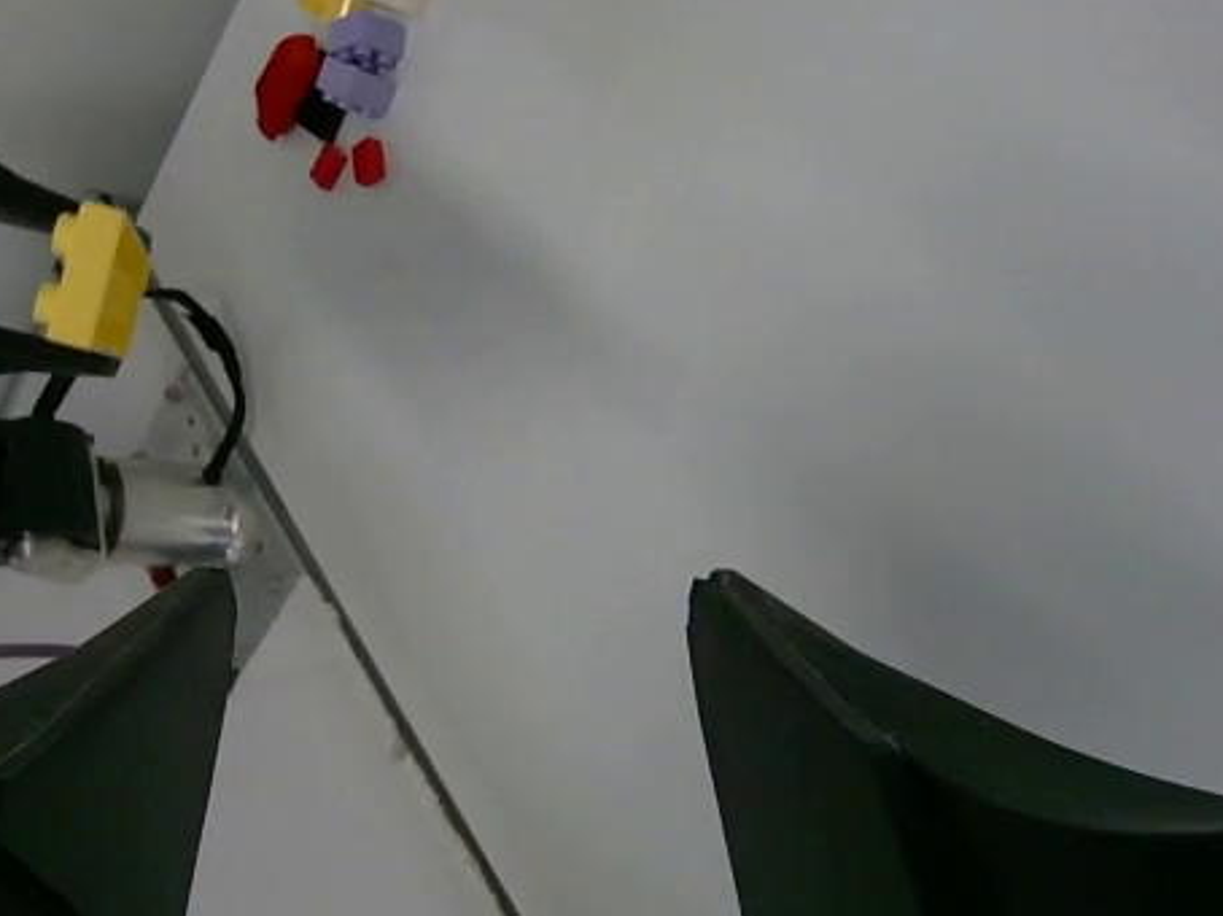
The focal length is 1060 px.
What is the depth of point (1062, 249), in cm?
35.2
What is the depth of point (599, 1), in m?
0.507
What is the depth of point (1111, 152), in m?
0.345
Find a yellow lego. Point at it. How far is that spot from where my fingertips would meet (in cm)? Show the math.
Where the fingertips would meet: at (460, 588), depth: about 14.9 cm
Yellow lego: at (87, 311), depth: about 23.5 cm
Ahead = object depth - fingertip depth = 23.5 - 14.9 = 8.6 cm
Right of the fingertips: about -8.4 cm
Down from the fingertips: about -4.9 cm
Straight-line distance = sqrt(ahead^2 + right^2 + down^2) = sqrt(8.6^2 + (-8.4)^2 + (-4.9)^2) = 13.0 cm
